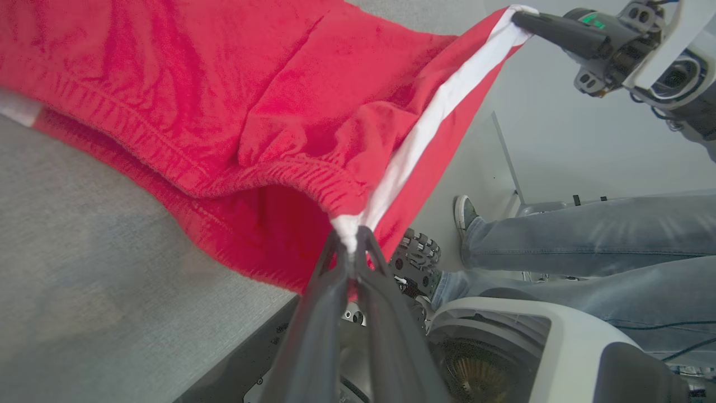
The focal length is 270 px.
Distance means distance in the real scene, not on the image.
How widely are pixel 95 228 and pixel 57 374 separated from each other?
0.242ft

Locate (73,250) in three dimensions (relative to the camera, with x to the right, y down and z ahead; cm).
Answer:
(-14.3, 1.9, 13.1)

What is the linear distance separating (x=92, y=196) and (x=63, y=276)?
42 mm

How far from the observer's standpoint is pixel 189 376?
171 mm

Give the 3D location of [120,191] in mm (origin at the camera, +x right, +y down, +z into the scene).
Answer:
(-130, -12, 146)

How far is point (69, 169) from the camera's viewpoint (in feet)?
0.428

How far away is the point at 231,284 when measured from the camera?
0.192 metres

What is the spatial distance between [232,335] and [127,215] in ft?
0.341

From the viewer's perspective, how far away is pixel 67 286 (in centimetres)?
12.9

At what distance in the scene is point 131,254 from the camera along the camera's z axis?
150mm

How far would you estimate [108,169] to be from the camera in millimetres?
142

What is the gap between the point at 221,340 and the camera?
0.612 feet

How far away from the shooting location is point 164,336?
0.161 m

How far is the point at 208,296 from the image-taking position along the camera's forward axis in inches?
7.12

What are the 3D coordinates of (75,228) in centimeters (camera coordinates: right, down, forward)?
(-14.2, 0.8, 13.2)
